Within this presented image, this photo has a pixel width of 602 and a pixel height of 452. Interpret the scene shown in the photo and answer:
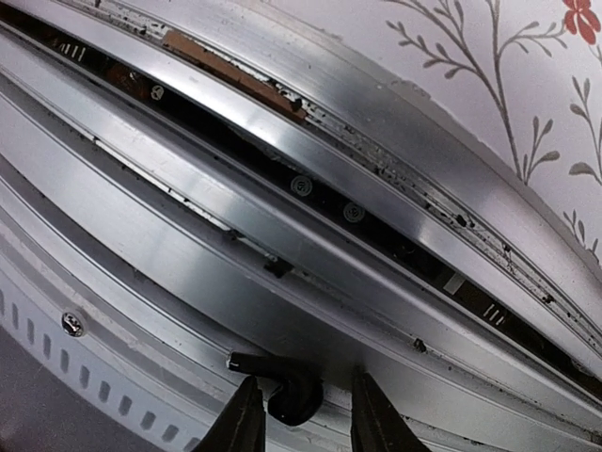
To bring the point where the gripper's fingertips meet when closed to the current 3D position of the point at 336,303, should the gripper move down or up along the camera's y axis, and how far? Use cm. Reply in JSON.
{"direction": "up", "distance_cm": 3.0}

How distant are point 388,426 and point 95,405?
13.1 cm

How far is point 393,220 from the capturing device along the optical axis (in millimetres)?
84

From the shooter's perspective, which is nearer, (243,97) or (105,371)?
(243,97)

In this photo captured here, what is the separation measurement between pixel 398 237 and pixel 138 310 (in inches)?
3.28

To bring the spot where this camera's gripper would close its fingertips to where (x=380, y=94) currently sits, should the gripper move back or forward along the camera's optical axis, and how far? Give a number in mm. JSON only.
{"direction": "back", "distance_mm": 19}

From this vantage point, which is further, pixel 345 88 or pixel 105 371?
pixel 105 371

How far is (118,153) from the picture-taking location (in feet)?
0.262

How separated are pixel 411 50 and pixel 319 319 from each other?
0.244 ft

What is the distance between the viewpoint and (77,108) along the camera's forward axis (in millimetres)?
76

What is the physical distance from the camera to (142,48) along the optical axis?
0.252ft

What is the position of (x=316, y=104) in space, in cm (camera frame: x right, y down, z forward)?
(0.4, -3.0, 7.7)

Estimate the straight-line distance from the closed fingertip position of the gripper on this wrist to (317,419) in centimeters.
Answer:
1.7

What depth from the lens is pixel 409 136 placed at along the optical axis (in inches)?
2.99

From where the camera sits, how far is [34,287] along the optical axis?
9.5cm

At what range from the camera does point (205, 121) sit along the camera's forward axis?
0.085 metres

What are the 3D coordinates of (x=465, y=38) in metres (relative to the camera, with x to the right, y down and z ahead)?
(0.040, -0.046, 0.064)

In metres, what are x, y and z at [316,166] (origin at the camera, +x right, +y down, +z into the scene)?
(0.004, -0.015, 0.082)

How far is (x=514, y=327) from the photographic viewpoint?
94mm

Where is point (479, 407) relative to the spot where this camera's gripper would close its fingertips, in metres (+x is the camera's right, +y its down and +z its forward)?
(0.065, 0.016, 0.000)

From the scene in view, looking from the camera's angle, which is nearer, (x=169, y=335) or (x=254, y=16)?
(x=254, y=16)

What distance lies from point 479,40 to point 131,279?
120 mm

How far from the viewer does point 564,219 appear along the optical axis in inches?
2.88

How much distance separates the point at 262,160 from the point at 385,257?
4.3 cm

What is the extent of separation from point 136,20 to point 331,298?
0.334 ft
